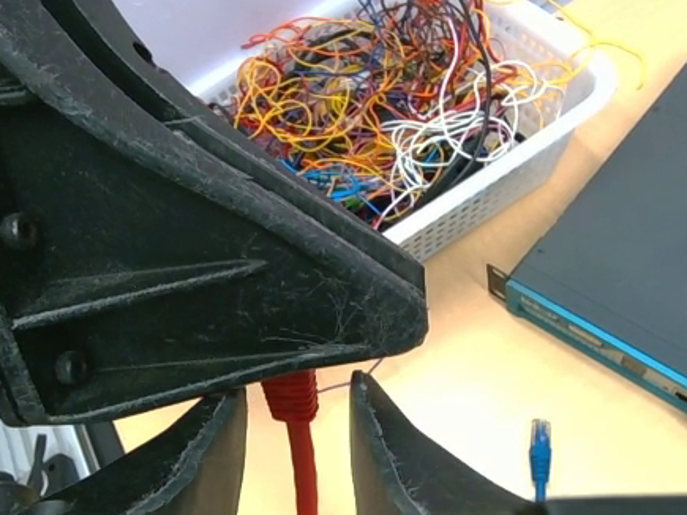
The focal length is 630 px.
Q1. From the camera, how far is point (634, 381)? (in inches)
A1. From the viewpoint of this photo, point (634, 381) is 16.7 in away.

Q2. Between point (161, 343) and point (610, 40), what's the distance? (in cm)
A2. Point (161, 343) and point (610, 40) sit about 59.3 cm from each other.

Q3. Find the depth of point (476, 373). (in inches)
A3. Point (476, 373) has a depth from the camera of 18.0 in.

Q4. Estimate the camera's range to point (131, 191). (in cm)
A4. Point (131, 191) sits 11.5 cm from the camera.

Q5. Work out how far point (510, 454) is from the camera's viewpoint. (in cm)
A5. The camera is separated from point (510, 454) by 42.0 cm.

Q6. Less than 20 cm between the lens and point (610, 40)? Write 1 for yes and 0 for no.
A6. 0

